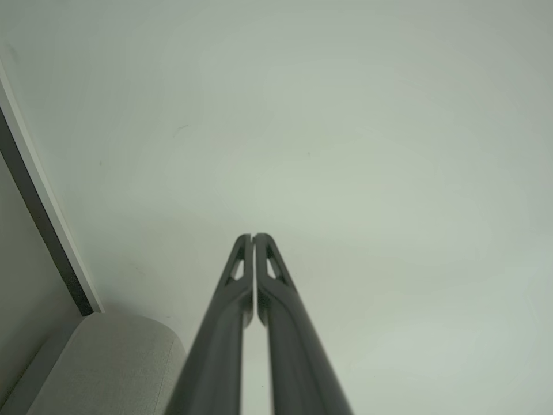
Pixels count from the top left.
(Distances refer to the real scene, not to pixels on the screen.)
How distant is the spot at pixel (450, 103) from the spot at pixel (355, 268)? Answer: 41.1 cm.
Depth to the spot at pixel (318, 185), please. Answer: 60.0 cm.
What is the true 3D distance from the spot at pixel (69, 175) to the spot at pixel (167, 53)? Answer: 32.5 cm.
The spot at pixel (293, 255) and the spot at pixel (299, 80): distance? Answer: 38.9 cm.
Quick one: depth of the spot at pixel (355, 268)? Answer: 73.2 cm.
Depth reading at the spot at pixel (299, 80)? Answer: 49.2 cm.
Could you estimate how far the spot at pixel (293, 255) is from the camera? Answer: 69.3 cm.
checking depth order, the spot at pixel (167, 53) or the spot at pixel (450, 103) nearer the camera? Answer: The spot at pixel (167, 53).
